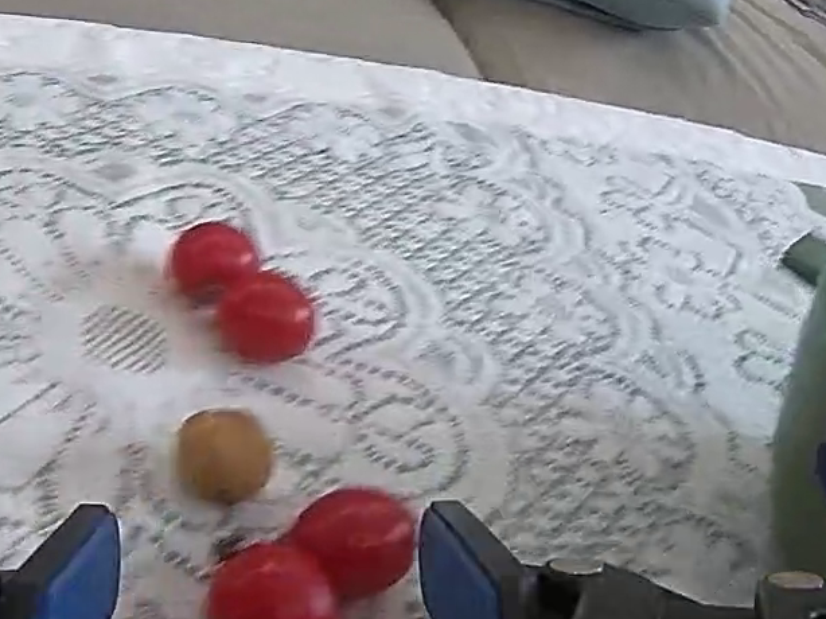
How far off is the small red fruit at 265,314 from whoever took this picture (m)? 0.32 m
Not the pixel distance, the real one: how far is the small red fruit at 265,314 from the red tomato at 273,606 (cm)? 12 cm
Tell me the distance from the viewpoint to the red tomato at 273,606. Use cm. 22 cm
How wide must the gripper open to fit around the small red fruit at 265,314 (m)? 0.03 m
